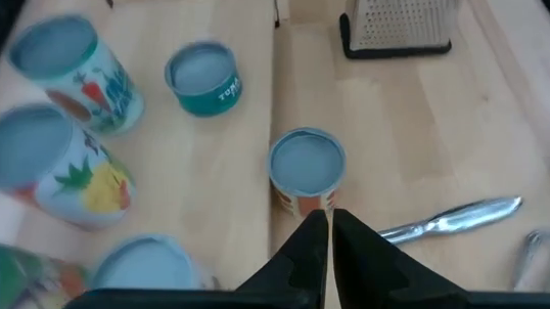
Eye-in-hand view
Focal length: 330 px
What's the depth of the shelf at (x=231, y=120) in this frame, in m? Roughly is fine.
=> 0.31 meters.
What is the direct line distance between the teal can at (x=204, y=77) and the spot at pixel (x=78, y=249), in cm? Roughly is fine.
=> Somewhere around 18 centimeters.
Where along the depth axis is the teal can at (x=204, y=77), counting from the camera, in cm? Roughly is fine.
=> It's roughly 31 centimeters from the lens.
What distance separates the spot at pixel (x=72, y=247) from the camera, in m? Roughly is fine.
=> It's about 0.27 meters away.
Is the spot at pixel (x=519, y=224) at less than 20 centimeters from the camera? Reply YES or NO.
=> NO.
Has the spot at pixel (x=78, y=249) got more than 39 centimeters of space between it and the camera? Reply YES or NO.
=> NO.
